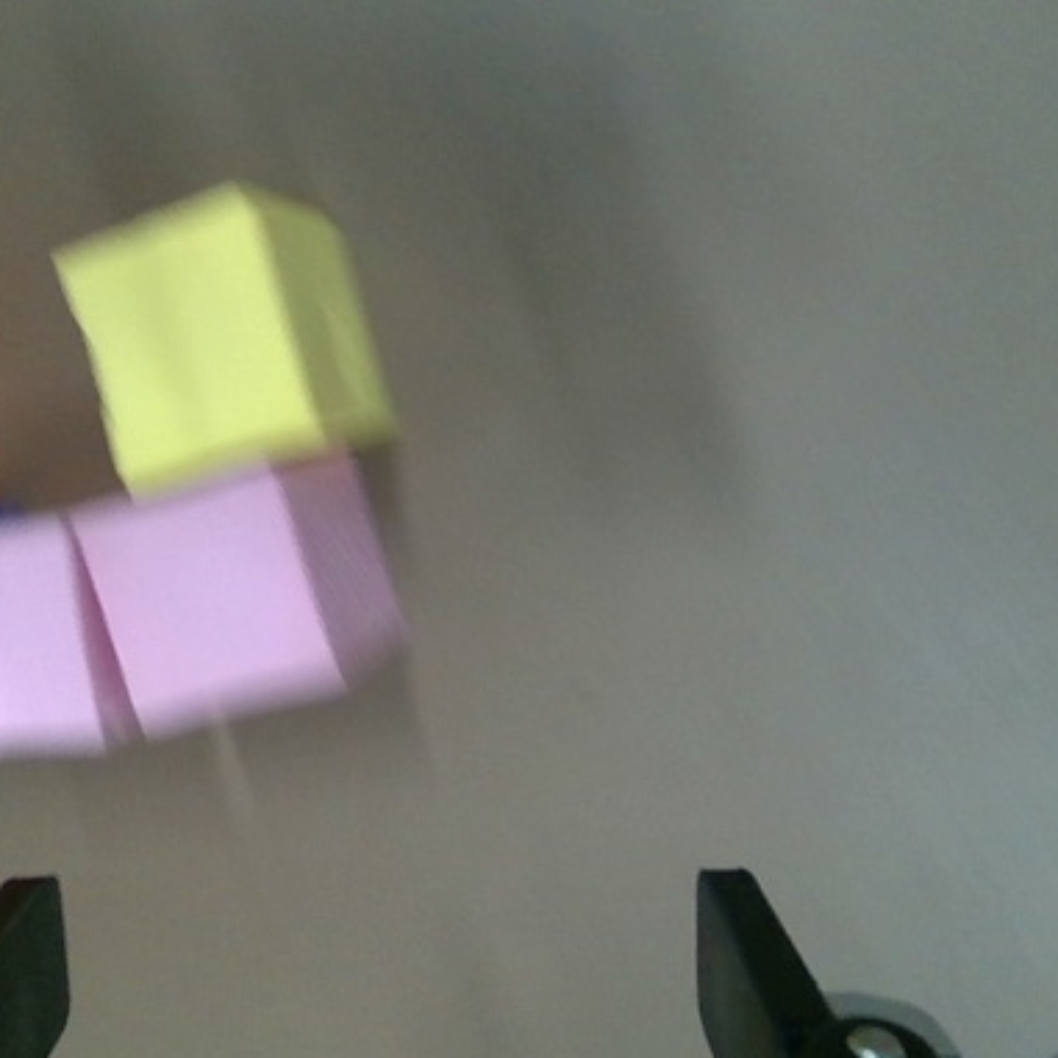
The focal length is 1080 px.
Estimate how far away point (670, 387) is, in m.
0.307
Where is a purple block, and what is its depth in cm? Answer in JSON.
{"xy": [18, 673], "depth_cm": 30.0}
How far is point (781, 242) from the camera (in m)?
0.295
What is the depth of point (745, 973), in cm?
12.3
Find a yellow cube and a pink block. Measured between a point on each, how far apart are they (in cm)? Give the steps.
Yellow cube: pixel (215, 304), depth ≈ 27.7 cm
Pink block: pixel (245, 595), depth ≈ 28.2 cm
Difference across the image ≈ 7.6 cm
Depth difference = 28.2 − 27.7 = 0.5 cm
Distance = √(difference across the image² + depth difference²) = √(7.6² + 0.5²) = 7.6 cm
